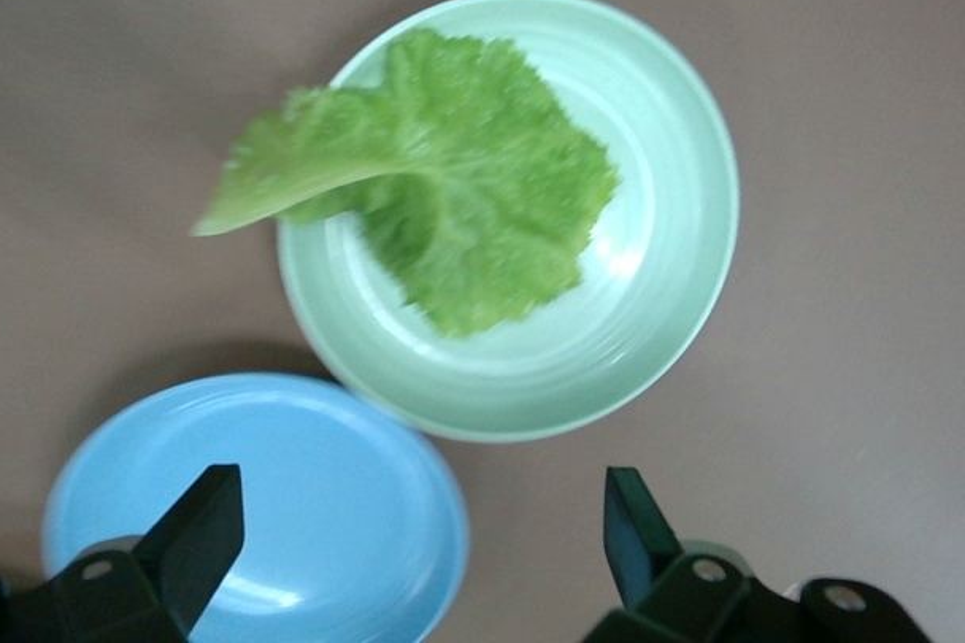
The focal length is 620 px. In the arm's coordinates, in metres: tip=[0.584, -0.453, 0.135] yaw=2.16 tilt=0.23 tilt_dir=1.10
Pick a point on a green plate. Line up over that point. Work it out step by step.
Green plate: pixel (667, 277)
Going straight down, the gripper lands at: (407, 321)
Offset right in the image ~ 0.123 m
Offset up in the image ~ 0.019 m
Image right, in the arm's axes = (cos(yaw), sin(yaw)) = (cos(2.16), sin(2.16)) = (-0.556, 0.831)
Image up, in the arm's axes = (-sin(yaw), cos(yaw)) = (-0.831, -0.556)
Move = offset right * image right + offset up * image up = 0.123 * (-0.556, 0.831) + 0.019 * (-0.831, -0.556) = (-0.084, 0.092) m
Goal = tip + move = (0.584, -0.453) + (-0.084, 0.092) = (0.500, -0.361) m
Length of the move = sqrt((-0.084)**2 + 0.092**2) = 0.125 m
Lined up to begin with (within 0.02 m)? 0.125 >= 0.02, so no
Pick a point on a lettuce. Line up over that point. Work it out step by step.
Lettuce: pixel (457, 200)
Going straight down, the gripper lands at: (407, 321)
Offset right in the image ~ 0.023 m
Offset up in the image ~ 0.061 m
Image right, in the arm's axes = (cos(yaw), sin(yaw)) = (cos(2.16), sin(2.16)) = (-0.556, 0.831)
Image up, in the arm's axes = (-sin(yaw), cos(yaw)) = (-0.831, -0.556)
Move = offset right * image right + offset up * image up = 0.023 * (-0.556, 0.831) + 0.061 * (-0.831, -0.556) = (-0.063, -0.015) m
Goal = tip + move = (0.584, -0.453) + (-0.063, -0.015) = (0.521, -0.468) m
Length of the move = sqrt((-0.063)**2 + (-0.015)**2) = 0.065 m
Lined up to begin with (within 0.02 m)? 0.065 >= 0.02, so no
